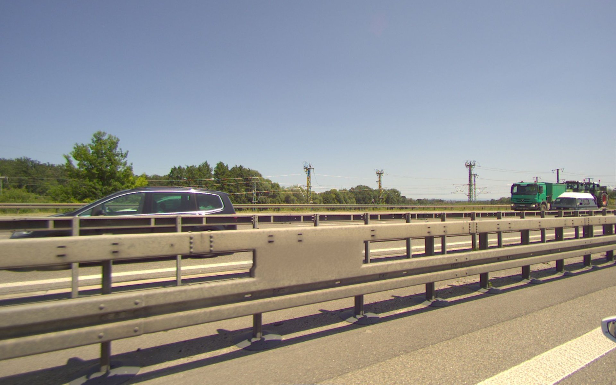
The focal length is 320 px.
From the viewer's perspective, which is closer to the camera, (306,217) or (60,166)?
(306,217)

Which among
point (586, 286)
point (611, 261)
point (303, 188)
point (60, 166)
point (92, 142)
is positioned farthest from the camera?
point (303, 188)

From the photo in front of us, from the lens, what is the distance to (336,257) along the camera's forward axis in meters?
7.86

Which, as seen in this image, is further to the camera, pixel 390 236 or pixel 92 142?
pixel 92 142

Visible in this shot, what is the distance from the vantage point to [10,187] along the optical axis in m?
23.1

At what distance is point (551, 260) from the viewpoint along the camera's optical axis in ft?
21.7

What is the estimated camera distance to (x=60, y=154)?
25.2 metres

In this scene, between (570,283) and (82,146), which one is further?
(82,146)

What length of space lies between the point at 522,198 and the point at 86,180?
4072cm

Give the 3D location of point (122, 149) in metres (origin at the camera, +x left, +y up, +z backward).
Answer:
(16.57, 3.80, -27.83)

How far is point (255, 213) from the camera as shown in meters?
5.88

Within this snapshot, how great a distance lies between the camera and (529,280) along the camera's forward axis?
569cm

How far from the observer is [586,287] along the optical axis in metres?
5.22

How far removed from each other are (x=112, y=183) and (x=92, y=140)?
14.4ft

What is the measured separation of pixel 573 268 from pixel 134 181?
30298mm

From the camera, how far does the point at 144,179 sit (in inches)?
1125

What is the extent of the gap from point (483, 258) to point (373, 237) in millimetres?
2066

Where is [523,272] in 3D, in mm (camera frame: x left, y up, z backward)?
(-3978, -1393, -5892)

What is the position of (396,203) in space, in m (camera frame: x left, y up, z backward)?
(-9.91, -1.02, -36.56)

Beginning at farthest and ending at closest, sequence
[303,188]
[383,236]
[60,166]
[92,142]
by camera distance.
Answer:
1. [303,188]
2. [92,142]
3. [60,166]
4. [383,236]

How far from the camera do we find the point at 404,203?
123 feet

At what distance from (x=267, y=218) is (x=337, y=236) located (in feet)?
9.40

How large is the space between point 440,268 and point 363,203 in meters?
30.3
